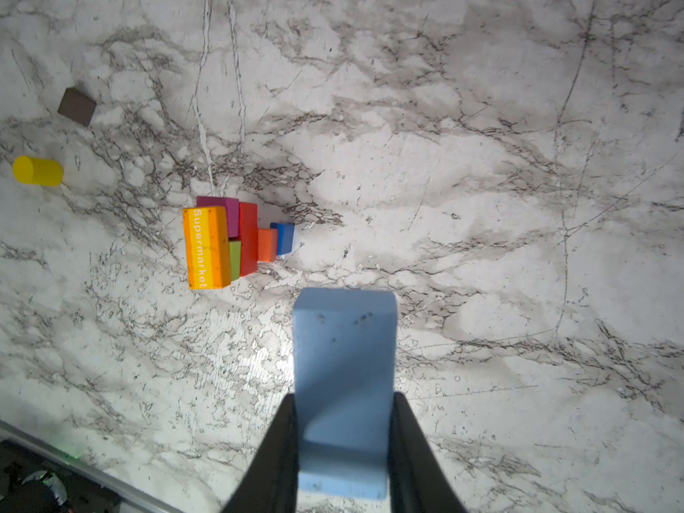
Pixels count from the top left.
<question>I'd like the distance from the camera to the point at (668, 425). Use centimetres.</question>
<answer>26.5 centimetres</answer>
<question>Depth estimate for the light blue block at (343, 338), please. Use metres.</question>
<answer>0.079 metres</answer>
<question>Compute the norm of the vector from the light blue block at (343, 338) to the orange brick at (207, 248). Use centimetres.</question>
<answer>17.2 centimetres</answer>
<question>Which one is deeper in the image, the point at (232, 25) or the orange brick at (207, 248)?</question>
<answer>the point at (232, 25)</answer>
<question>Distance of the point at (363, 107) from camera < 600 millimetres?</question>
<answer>yes</answer>
